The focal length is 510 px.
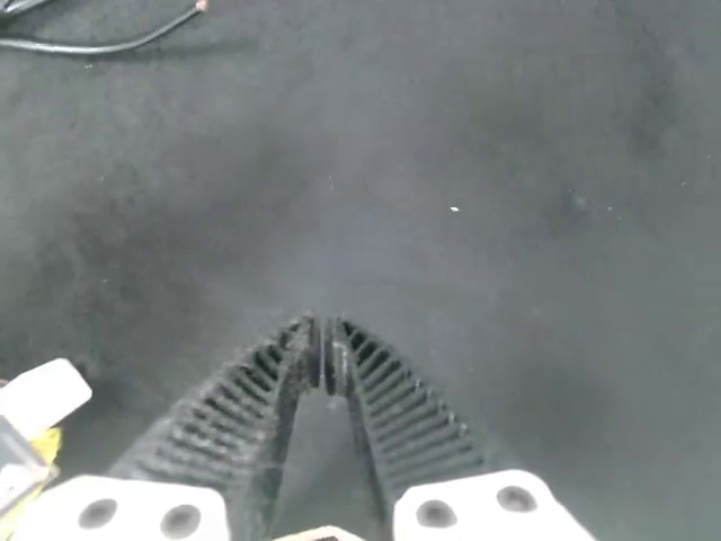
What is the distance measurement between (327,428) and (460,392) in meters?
0.058

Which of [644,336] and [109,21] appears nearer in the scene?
[109,21]

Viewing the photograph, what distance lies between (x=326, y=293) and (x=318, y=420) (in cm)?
5.4

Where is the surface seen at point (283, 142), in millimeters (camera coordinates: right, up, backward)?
(-28, 48, -203)

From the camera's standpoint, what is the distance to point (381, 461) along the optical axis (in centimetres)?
8.7

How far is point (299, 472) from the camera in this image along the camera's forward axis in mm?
218

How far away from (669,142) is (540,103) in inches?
2.19

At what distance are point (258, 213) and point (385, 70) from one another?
0.075 meters

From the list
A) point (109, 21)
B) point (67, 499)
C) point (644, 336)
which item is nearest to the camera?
point (67, 499)

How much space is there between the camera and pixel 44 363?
20.9 cm

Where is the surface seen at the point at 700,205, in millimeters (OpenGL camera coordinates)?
(142, 23, -210)

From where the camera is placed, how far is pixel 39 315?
8.17 inches

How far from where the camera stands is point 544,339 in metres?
0.215

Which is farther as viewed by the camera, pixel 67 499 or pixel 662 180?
pixel 662 180

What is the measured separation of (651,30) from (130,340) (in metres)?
0.242

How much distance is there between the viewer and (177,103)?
0.200 meters

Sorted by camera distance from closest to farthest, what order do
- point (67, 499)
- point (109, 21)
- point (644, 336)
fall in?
point (67, 499) < point (109, 21) < point (644, 336)

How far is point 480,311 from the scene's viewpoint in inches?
8.38

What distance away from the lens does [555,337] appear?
0.215 meters

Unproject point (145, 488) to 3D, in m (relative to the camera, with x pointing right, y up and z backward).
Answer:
(-0.031, -0.034, -0.076)

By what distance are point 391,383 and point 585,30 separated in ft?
0.563

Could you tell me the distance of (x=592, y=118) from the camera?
0.205 m
